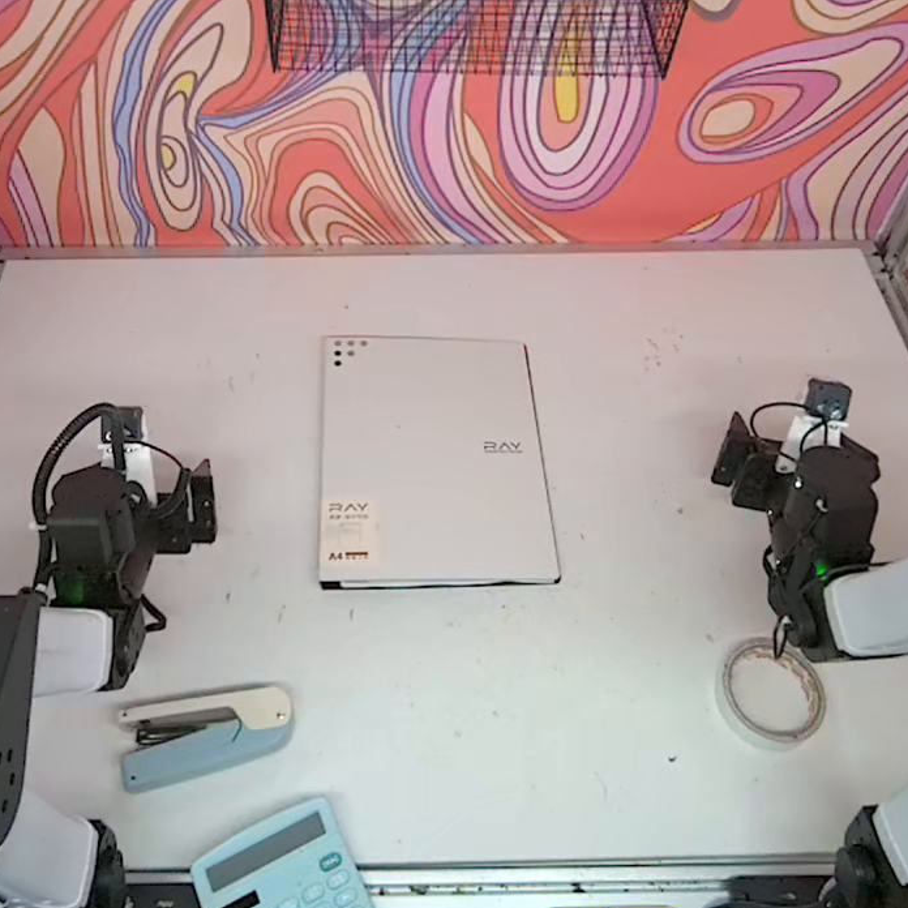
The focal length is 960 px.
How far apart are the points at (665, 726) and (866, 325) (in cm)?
59.7
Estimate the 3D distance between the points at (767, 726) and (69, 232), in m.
0.985
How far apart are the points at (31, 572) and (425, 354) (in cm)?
51.4
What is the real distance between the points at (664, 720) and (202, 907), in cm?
42.1
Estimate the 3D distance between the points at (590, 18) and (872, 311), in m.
0.521
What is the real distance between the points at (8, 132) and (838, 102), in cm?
98.2
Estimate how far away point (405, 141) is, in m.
1.163
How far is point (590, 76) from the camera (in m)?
1.105
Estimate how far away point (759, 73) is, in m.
1.087
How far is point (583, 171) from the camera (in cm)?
119.9
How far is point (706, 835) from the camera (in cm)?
80.9
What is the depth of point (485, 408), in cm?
107.0
